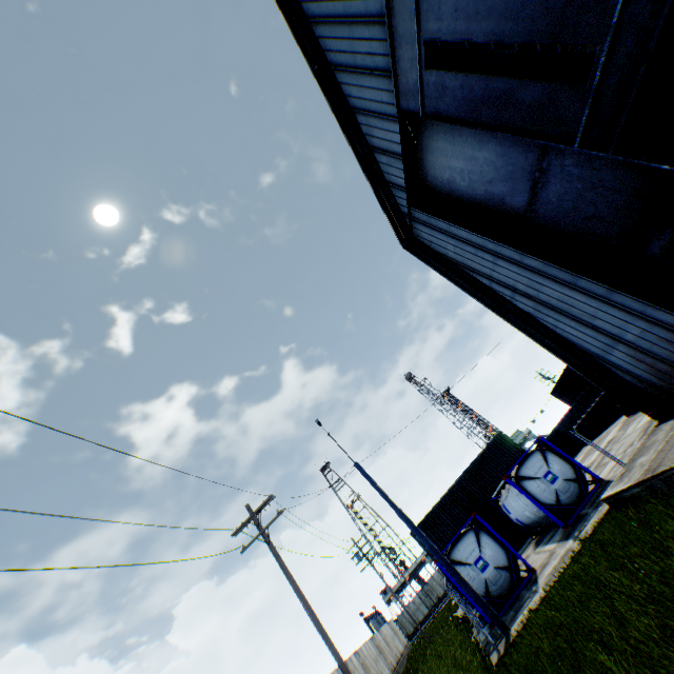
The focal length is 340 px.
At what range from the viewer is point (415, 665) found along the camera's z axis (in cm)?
2522

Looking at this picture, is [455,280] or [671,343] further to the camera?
[455,280]

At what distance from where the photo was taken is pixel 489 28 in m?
7.32

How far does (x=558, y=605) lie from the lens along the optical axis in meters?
8.12

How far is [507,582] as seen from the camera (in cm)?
1448

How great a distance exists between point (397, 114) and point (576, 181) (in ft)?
18.7

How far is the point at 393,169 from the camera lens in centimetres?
1284

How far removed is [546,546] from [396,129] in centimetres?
1925

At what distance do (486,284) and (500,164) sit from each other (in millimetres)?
4641

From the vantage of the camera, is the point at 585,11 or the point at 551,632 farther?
the point at 551,632

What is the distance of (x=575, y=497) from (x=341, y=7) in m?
20.9

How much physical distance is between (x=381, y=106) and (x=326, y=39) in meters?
2.77

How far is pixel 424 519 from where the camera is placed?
94.7 feet

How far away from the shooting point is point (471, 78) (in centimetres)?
830

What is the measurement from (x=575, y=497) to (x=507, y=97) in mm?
16602

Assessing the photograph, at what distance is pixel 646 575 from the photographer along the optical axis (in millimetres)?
5766

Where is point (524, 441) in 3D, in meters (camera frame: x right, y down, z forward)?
(39.29, 21.90, 70.44)

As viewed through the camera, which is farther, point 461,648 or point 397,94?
point 461,648

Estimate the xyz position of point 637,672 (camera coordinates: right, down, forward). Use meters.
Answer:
(3.89, 4.34, 4.36)

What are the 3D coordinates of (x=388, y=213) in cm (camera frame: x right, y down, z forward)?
(221, -536, 1460)

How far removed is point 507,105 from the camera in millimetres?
8102

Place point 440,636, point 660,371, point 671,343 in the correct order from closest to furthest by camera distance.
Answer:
point 671,343 < point 660,371 < point 440,636

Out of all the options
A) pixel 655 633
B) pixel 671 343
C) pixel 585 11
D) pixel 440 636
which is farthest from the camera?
pixel 440 636
